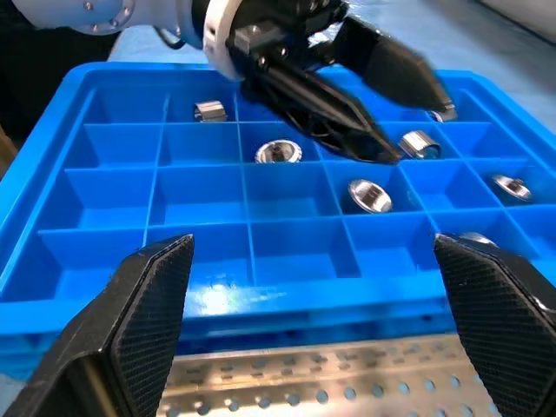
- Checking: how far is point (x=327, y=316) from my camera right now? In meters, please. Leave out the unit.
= 0.142
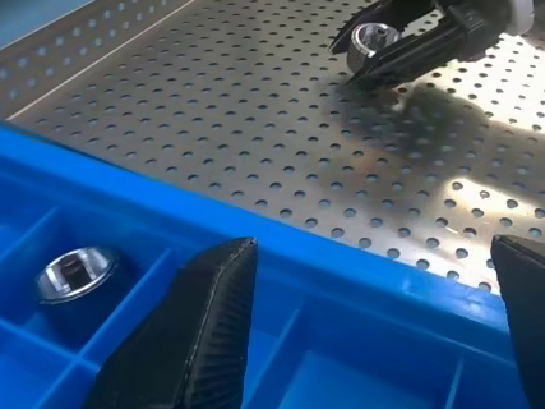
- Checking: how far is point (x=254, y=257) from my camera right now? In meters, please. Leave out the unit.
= 0.105
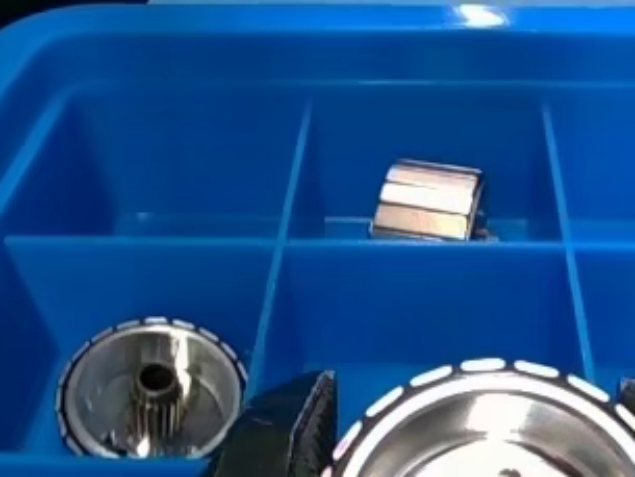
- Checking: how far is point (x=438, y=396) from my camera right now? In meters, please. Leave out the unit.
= 0.084
